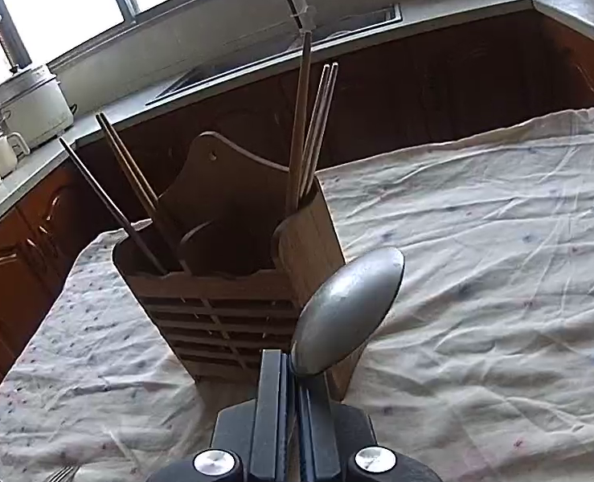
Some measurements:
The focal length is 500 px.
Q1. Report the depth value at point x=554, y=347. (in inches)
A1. 11.9 inches

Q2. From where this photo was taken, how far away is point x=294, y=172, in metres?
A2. 0.296 metres

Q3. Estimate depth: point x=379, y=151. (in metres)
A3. 1.361 metres

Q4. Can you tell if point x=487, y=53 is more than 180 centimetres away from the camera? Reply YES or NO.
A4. NO

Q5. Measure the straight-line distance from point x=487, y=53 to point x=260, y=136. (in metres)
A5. 0.670 metres

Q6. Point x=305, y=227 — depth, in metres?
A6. 0.301 metres

